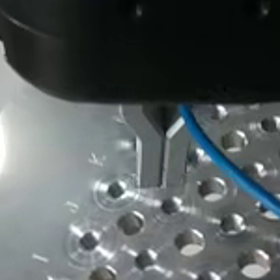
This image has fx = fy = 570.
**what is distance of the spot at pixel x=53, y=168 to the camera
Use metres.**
~0.202 metres

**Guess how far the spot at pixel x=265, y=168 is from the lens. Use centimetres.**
~18.5 centimetres

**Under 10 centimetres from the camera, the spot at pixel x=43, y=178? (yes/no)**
No

